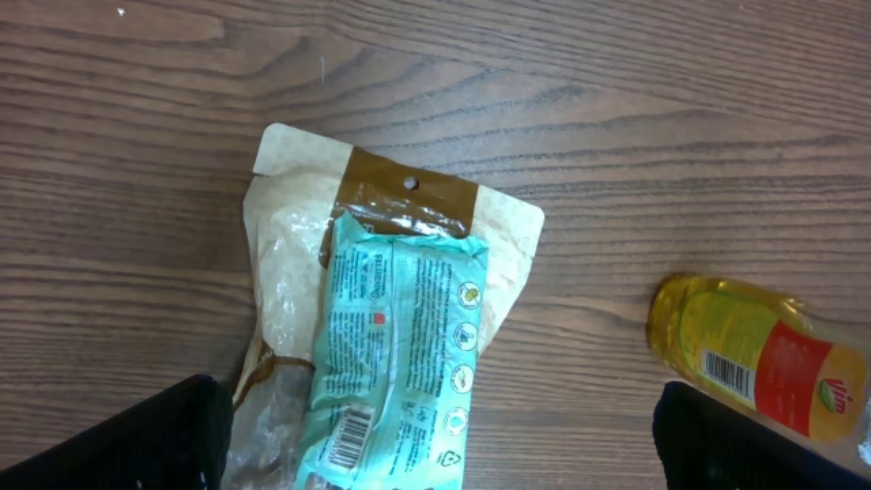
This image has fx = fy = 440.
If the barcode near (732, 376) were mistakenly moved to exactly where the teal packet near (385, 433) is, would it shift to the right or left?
left

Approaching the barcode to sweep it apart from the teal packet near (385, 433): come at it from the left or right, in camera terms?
left

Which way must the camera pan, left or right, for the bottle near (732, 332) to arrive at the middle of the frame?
right

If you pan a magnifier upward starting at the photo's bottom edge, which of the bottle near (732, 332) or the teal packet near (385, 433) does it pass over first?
the teal packet

